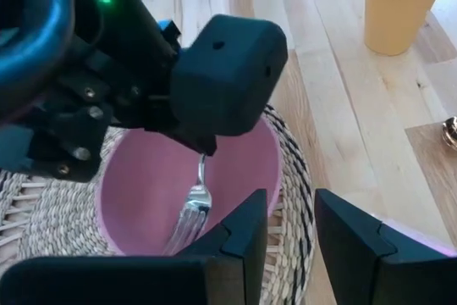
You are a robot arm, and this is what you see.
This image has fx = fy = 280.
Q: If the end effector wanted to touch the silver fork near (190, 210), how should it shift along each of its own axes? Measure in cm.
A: Left: 8.4 centimeters, then down: 8.3 centimeters, then forward: 13.0 centimeters.
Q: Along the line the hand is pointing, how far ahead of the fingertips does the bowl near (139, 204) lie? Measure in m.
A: 0.122 meters.
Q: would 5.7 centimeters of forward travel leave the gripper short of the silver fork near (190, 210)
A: Yes.
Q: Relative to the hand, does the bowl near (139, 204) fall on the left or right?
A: Left.
